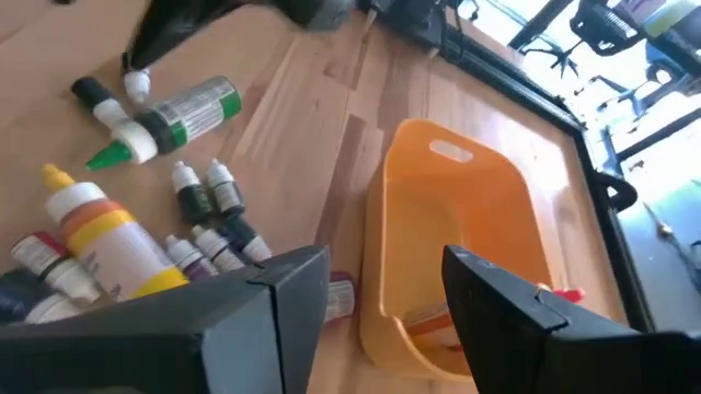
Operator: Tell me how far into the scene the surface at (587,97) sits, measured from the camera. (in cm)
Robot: 321.3 cm.
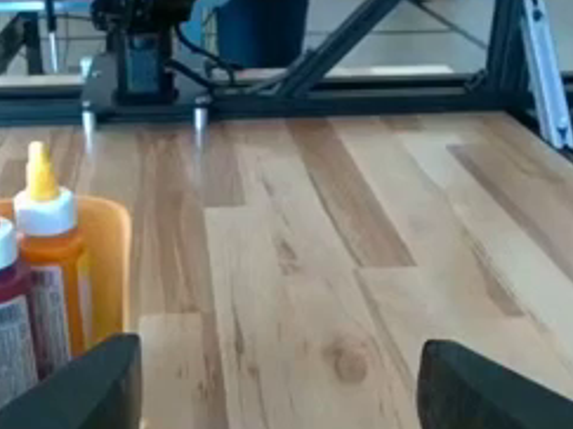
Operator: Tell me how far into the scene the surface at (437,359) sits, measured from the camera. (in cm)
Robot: 10.3 cm.
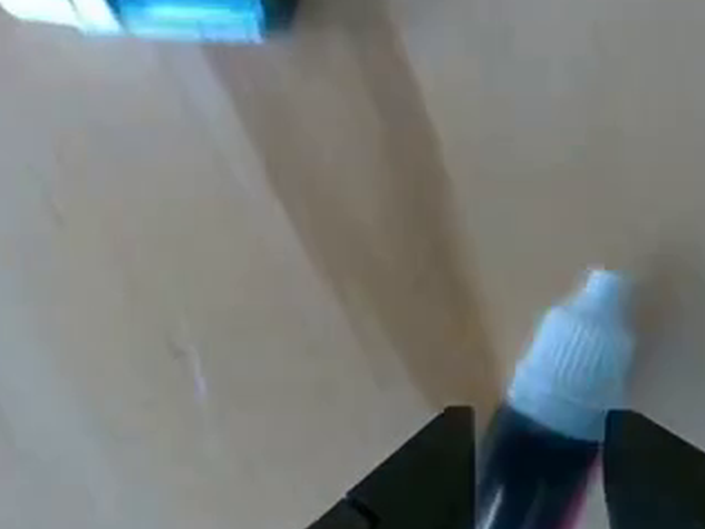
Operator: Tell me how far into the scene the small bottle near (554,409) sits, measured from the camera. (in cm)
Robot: 11.1 cm.
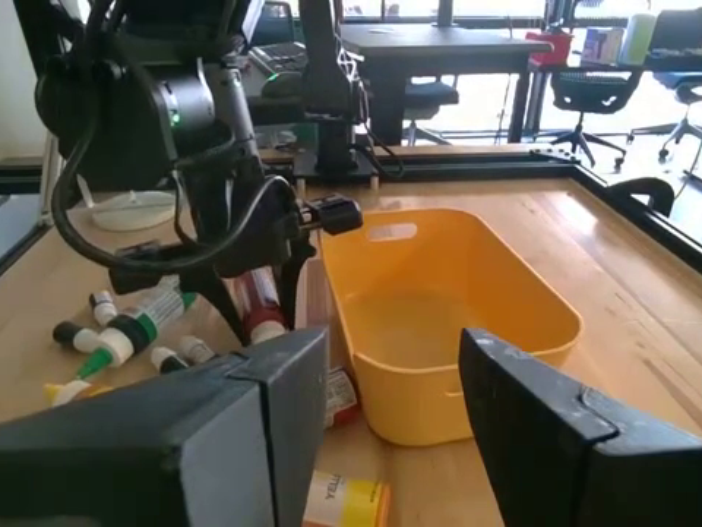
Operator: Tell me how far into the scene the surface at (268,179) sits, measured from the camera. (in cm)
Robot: 30.4 cm.
